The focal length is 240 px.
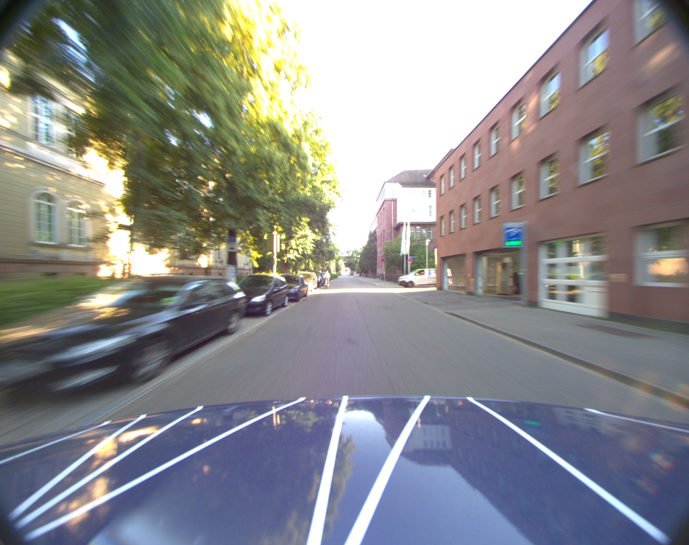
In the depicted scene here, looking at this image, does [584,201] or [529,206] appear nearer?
[584,201]

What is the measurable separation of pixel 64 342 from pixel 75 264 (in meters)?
20.6

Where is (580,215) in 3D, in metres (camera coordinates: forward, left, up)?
(7.46, -7.25, 1.82)

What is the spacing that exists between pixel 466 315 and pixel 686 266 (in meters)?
5.12

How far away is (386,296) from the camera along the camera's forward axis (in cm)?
1666

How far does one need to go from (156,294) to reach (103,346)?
1587mm

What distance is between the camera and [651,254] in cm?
610

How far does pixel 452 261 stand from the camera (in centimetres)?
1861

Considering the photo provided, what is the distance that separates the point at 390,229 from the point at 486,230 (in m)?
32.0

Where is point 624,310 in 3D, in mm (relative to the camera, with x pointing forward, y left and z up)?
(6337, -7288, -918)

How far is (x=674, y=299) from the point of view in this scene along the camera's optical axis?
547cm

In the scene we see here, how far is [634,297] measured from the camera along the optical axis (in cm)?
611

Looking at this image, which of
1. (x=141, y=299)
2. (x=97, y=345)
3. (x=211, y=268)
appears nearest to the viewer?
(x=97, y=345)

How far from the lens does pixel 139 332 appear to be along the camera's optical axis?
336 centimetres

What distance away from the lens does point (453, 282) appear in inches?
733

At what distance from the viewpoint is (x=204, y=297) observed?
504 cm

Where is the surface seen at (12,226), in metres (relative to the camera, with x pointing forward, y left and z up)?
(13.65, 18.79, 2.73)

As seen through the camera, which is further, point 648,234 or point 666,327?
point 648,234

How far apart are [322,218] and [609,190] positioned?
1147cm

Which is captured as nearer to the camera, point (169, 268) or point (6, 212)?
point (6, 212)

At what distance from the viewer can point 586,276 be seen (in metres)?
7.52

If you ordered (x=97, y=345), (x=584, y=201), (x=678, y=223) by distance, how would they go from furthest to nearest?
(x=584, y=201)
(x=678, y=223)
(x=97, y=345)

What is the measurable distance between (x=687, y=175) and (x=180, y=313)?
10495 millimetres
